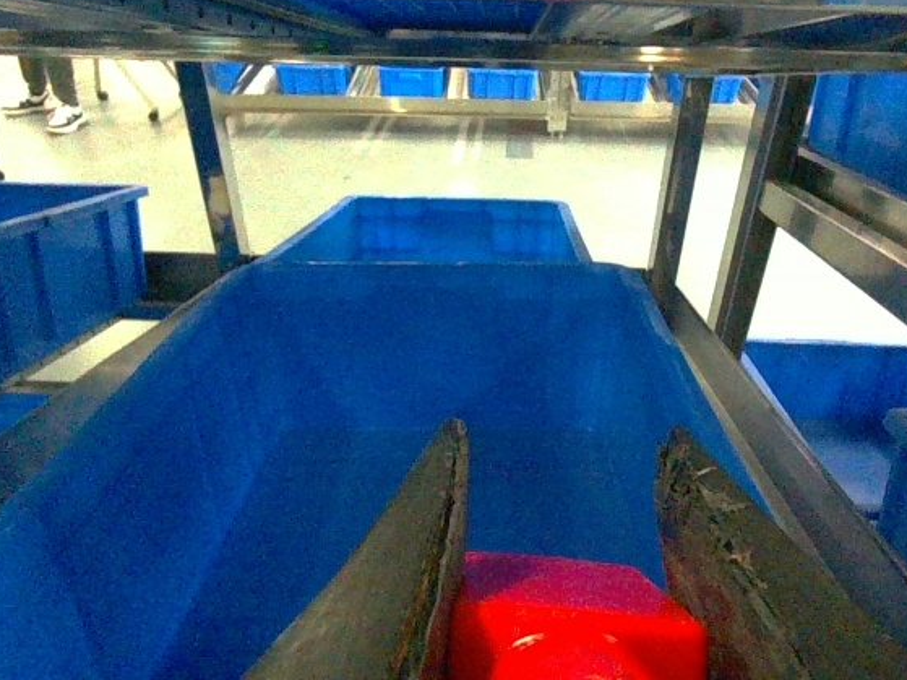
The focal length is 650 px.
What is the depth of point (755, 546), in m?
0.07
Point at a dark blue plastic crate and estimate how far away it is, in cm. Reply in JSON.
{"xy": [292, 438], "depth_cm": 57.3}
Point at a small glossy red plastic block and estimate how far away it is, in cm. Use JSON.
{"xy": [570, 633], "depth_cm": 7.2}
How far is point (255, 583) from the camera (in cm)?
44.2
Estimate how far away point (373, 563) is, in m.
0.07
